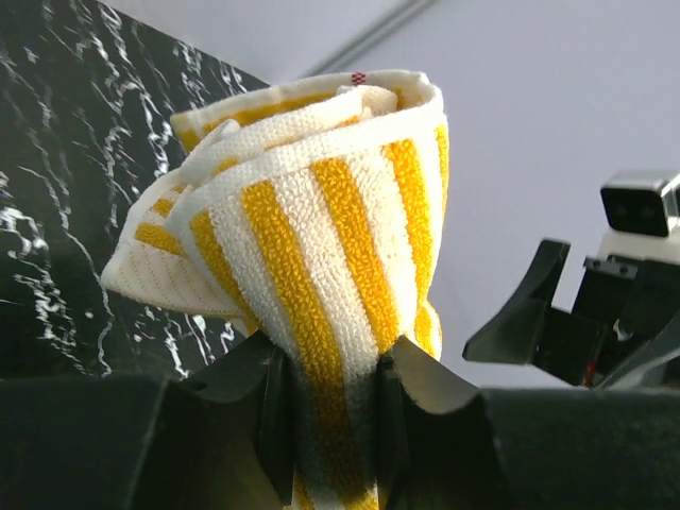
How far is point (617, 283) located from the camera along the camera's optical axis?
29.2cm

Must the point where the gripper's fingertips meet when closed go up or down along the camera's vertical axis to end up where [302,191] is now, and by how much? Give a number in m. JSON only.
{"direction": "up", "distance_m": 0.033}

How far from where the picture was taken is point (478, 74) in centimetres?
77.0

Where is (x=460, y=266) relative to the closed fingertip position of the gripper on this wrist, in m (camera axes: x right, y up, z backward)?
(0.237, 0.005, -0.669)

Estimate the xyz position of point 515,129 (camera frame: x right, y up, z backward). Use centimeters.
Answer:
(31.8, 23.7, -75.2)

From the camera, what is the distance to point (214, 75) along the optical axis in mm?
708

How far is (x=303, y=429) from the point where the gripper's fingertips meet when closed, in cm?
5.4

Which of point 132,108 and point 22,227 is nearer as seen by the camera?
point 22,227

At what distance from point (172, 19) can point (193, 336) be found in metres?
0.487

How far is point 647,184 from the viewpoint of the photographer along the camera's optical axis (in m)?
0.268

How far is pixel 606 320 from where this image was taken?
295 millimetres

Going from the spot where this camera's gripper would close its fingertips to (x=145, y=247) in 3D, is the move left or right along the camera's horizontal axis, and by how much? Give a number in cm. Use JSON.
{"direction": "left", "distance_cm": 5.8}

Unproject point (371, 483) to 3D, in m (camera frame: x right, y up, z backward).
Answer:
(0.008, -0.057, -0.105)

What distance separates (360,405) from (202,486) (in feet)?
0.182

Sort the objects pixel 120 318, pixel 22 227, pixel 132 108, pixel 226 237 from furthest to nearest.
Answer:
pixel 132 108 → pixel 120 318 → pixel 22 227 → pixel 226 237

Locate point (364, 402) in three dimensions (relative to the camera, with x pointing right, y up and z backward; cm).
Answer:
(0.6, -3.4, -9.8)

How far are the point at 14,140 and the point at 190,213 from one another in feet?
1.304

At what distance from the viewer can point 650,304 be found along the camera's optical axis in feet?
0.856

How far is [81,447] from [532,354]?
1.120 ft

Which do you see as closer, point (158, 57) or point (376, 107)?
point (376, 107)

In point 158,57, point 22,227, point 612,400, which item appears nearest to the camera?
point 612,400

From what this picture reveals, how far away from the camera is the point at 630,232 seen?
29.5 cm

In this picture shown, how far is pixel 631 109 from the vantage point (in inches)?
26.36

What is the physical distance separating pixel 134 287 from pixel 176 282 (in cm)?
1.3

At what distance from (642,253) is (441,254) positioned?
54.6 centimetres

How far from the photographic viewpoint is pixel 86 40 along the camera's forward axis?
1.625ft

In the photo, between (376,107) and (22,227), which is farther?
(22,227)
